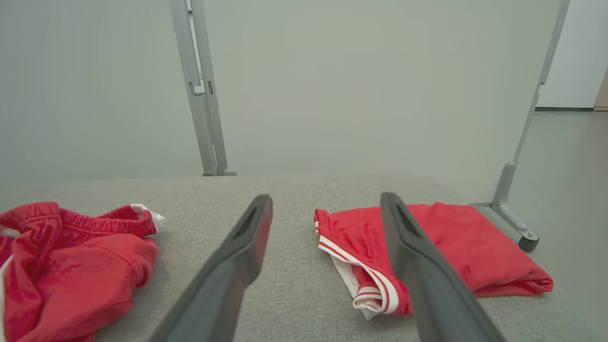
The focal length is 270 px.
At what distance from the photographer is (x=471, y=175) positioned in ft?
2.973

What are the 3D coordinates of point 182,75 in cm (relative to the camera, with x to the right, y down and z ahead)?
(-32.6, -25.7, 75.4)

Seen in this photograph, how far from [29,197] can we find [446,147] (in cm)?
101.1

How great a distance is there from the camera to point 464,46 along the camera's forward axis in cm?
74.3

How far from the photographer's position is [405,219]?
0.299ft

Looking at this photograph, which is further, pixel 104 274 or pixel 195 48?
pixel 195 48

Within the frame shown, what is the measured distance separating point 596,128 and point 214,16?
9.801 feet

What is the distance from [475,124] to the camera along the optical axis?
0.834m

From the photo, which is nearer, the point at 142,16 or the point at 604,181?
the point at 142,16

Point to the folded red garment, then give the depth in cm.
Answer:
(455, 247), 27.9 cm

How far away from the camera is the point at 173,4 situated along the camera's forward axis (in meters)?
0.686

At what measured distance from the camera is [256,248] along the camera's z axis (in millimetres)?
85

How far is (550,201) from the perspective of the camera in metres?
1.141

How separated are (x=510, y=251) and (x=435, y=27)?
657 mm

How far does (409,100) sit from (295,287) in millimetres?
697

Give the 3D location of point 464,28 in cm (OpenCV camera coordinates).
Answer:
(43.5, -38.7, 72.5)

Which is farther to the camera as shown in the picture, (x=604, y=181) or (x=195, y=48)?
(x=604, y=181)

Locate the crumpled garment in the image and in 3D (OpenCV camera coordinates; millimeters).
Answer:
(55, 270), at (-219, 88, 239)

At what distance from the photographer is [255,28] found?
720 millimetres
